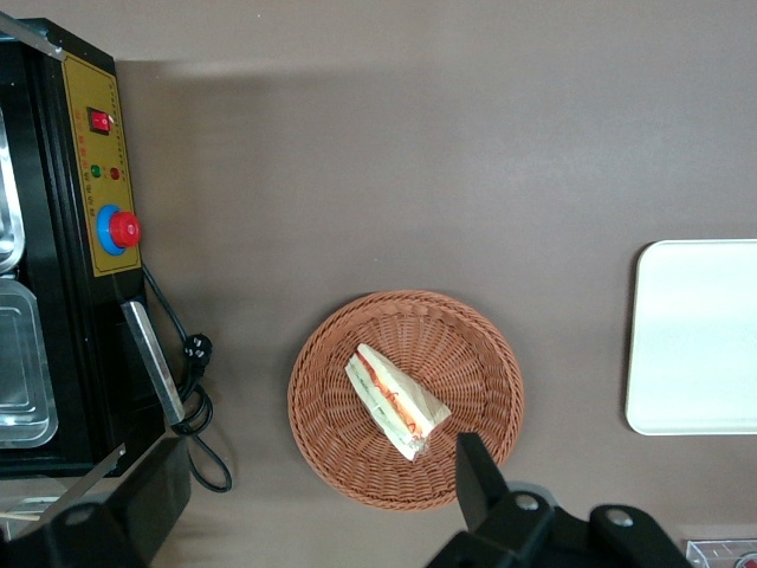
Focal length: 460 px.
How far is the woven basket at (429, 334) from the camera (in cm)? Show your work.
True size ≈ 29.0 cm
Edge pixels: (313, 467), (496, 330)
Size in pixels = √((496 − 313)² + (467 − 330)²) = 229 px
Depth = focal length × true size ÷ size in pixels = 460 × 29.0 ÷ 229 = 58.3 cm
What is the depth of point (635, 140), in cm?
56.4
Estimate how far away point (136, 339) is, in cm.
50.1
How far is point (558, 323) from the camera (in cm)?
60.6
